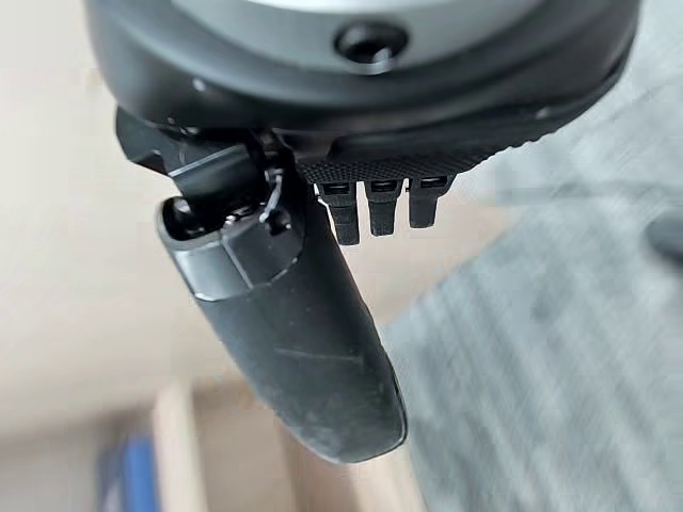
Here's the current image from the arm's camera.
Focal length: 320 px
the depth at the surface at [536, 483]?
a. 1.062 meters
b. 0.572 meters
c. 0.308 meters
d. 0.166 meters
b
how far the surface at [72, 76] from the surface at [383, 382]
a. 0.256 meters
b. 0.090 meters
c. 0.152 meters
c
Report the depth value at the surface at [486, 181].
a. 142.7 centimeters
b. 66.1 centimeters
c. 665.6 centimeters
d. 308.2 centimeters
b
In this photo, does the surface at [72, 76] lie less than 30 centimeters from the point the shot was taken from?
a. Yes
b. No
a
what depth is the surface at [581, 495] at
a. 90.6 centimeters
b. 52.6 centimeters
b
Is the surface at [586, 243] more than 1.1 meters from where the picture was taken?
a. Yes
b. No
b
